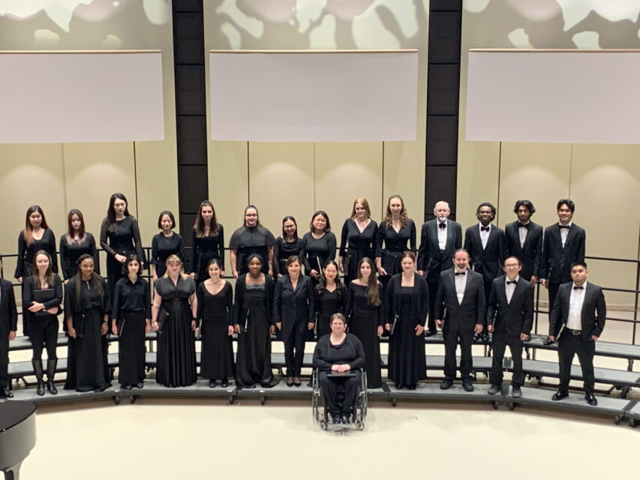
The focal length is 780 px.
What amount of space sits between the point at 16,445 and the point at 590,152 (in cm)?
807

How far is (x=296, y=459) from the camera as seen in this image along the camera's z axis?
6558 millimetres

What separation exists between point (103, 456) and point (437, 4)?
22.5ft

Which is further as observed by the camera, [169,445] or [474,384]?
[474,384]

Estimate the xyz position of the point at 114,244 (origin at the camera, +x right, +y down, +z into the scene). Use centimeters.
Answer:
(-214, 5, 817)

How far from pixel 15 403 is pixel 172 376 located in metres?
2.25

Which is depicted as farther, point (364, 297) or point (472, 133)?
point (472, 133)

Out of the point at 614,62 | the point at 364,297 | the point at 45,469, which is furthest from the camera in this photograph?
the point at 614,62

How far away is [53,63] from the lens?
32.7ft

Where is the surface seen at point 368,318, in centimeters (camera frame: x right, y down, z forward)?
(47, 76, 760)

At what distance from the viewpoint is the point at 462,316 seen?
7.53 metres

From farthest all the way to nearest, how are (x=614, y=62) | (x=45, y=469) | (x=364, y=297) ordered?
1. (x=614, y=62)
2. (x=364, y=297)
3. (x=45, y=469)

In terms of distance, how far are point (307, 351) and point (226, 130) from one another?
122 inches

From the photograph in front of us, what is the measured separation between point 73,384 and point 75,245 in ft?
4.56

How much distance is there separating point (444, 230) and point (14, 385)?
15.5ft

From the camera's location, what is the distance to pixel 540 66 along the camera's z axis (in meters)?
9.76

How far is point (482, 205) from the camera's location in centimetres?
803

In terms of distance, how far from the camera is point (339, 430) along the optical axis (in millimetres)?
7082

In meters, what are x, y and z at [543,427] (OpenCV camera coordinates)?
(2.06, 1.73, 7.22)

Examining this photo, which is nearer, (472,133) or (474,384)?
(474,384)

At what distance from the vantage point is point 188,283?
25.1ft

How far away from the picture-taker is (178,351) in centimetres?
775

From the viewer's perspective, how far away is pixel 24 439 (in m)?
5.37
